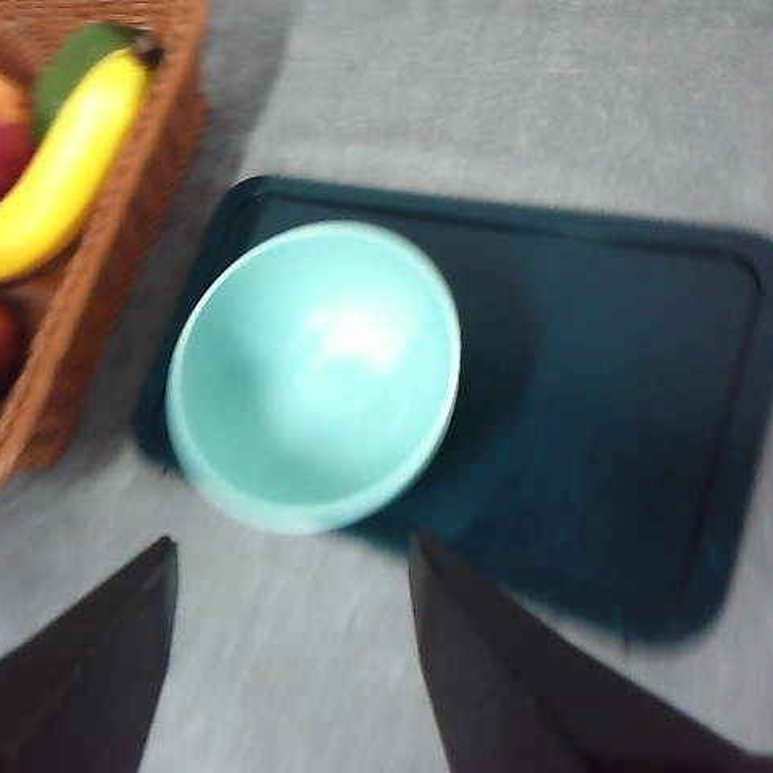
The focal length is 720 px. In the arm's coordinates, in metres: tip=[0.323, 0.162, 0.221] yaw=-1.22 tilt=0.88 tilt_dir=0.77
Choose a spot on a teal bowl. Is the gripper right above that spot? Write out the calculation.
Teal bowl: pixel (311, 390)
Going straight down, the gripper lands at: (506, 643)
Offset right in the image ≈ -0.073 m
Offset up in the image ≈ 0.110 m
Image right, in the arm's axes = (cos(yaw), sin(yaw)) = (cos(-1.22), sin(-1.22)) = (0.344, -0.939)
Image up, in the arm's axes = (-sin(yaw), cos(yaw)) = (0.939, 0.344)
Move = offset right × image right + offset up × image up = -0.073 × (0.344, -0.939) + 0.110 × (0.939, 0.344) = (0.078, 0.106) m
New position = tip + move = (0.323, 0.162) + (0.078, 0.106) = (0.401, 0.268) m
Length of the move = √(0.078² + 0.106²) = 0.132 m
Lined up (within 0.02 m)? 0.132 ≥ 0.02, so no
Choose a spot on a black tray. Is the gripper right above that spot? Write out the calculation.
Black tray: pixel (590, 475)
Going straight down, the gripper lands at: (506, 643)
Offset right in the image ≈ 0.039 m
Offset up in the image ≈ 0.061 m
Image right, in the arm's axes = (cos(yaw), sin(yaw)) = (cos(-1.22), sin(-1.22)) = (0.344, -0.939)
Image up, in the arm's axes = (-sin(yaw), cos(yaw)) = (0.939, 0.344)
Move = offset right × image right + offset up × image up = 0.039 × (0.344, -0.939) + 0.061 × (0.939, 0.344) = (0.071, -0.016) m
New position = tip + move = (0.323, 0.162) + (0.071, -0.016) = (0.394, 0.146) m
Length of the move = √(0.071² + (-0.016)²) = 0.073 m
Lined up (within 0.02 m)? 0.073 ≥ 0.02, so no
